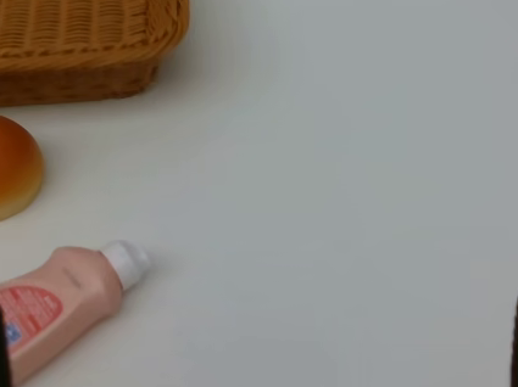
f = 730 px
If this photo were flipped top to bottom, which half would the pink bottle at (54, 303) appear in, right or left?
Left
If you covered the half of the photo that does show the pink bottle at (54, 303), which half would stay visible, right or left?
Right
